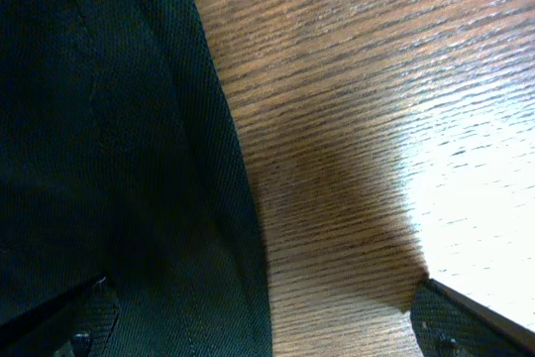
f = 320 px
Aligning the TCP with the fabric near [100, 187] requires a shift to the left.
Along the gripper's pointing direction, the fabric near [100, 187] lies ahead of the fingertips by 0.3 in.
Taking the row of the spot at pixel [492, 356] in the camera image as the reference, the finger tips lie above it.
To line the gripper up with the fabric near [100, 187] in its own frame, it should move 1.8 in left and 1.2 in up.
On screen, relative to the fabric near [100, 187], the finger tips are lower.
